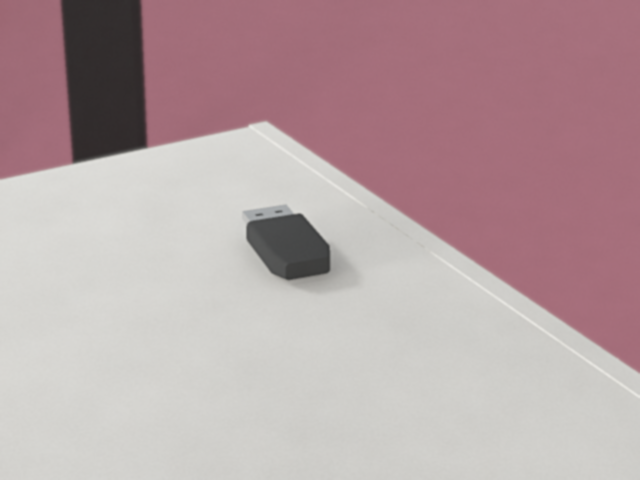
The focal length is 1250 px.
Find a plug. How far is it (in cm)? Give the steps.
Location: (287, 242)
Edge pixels: (252, 247), (321, 236)
Span in pixels = sqrt((321 - 252)^2 + (247 - 236)^2) = 70 px
True span: about 2.0 cm
Depth = focal length * true span / span in pixels = 1250 * 2.0 / 70 = 35.7 cm
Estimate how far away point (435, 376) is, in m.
0.31
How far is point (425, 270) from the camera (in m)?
0.35
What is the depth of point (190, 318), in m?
0.33
